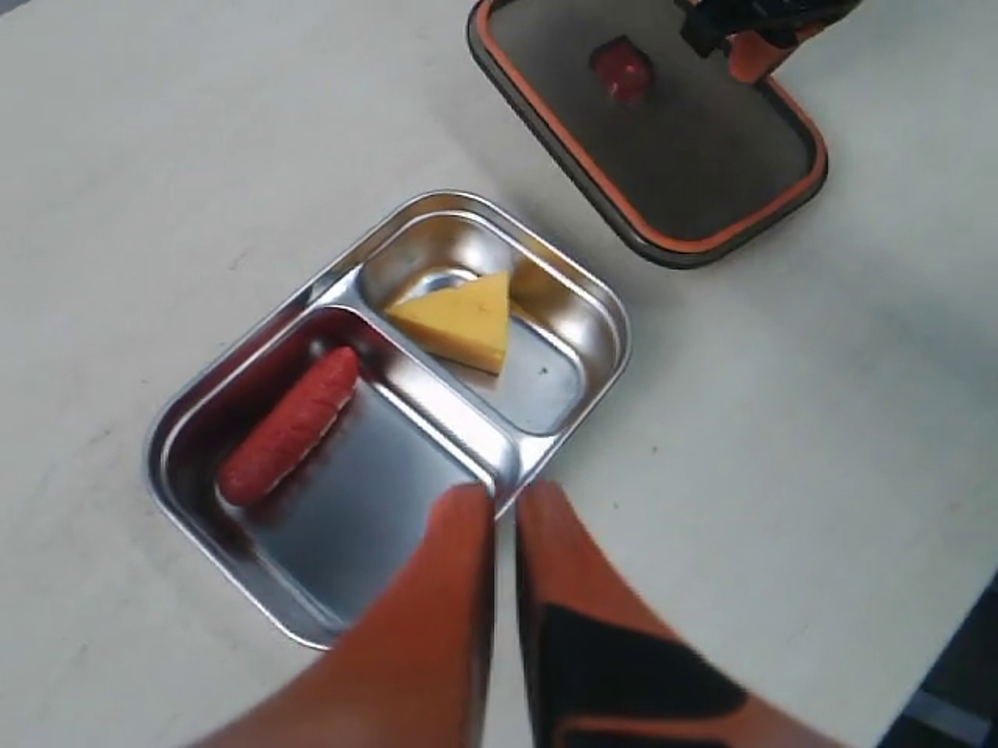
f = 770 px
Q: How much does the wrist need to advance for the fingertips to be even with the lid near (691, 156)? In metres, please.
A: 0.421
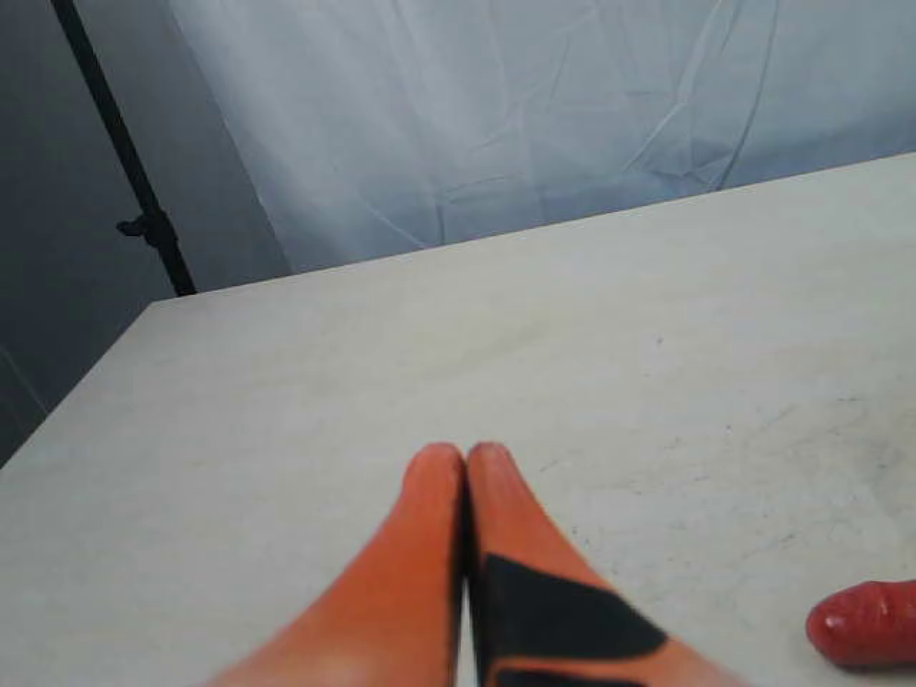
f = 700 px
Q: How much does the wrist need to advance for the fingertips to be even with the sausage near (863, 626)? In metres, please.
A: 0.098
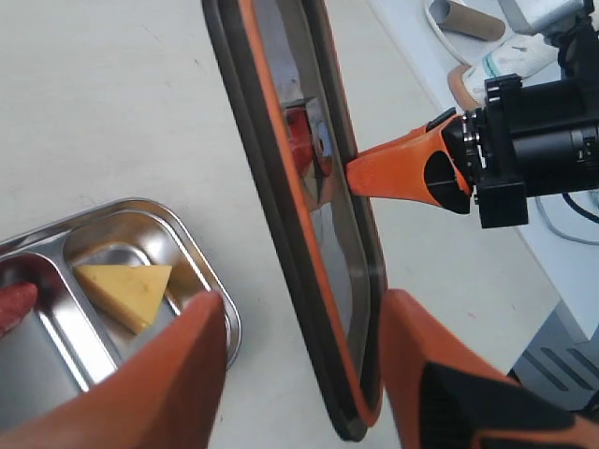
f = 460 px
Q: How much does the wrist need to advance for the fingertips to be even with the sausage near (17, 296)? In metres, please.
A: 0.171
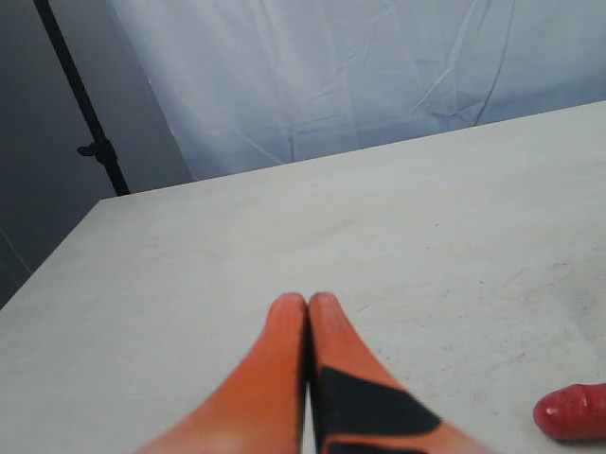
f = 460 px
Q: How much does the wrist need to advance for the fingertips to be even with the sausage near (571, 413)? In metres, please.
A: 0.098
